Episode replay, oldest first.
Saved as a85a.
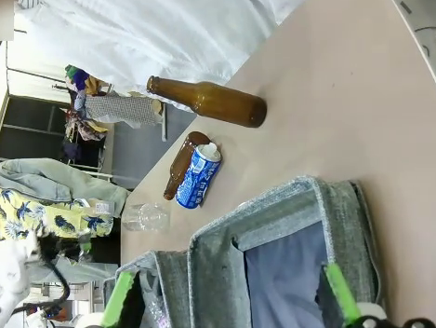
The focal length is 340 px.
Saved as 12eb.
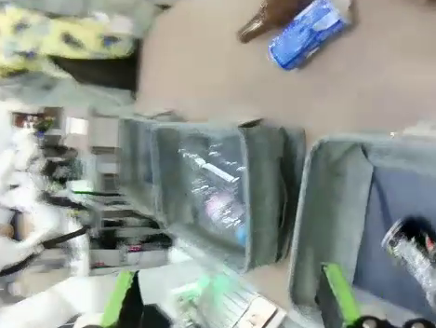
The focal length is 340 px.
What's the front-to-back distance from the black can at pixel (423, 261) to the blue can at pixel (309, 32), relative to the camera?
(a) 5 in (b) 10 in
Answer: (a)
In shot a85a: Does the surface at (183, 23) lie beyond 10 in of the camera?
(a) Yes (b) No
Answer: (a)
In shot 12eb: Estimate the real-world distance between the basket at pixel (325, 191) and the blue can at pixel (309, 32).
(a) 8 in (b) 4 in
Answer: (a)
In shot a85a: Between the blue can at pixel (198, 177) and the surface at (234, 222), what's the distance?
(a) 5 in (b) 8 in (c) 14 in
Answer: (b)
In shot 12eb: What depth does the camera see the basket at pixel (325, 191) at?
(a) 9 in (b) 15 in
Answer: (b)
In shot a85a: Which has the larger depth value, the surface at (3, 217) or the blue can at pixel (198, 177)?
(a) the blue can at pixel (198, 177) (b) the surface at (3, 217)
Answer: (b)
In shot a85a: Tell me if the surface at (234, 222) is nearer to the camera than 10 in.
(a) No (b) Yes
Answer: (a)
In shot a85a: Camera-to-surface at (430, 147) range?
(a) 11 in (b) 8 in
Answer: (a)
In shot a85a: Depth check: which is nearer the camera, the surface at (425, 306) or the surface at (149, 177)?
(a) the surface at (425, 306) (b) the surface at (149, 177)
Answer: (a)
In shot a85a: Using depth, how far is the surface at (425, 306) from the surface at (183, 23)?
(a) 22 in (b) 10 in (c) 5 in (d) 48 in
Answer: (a)
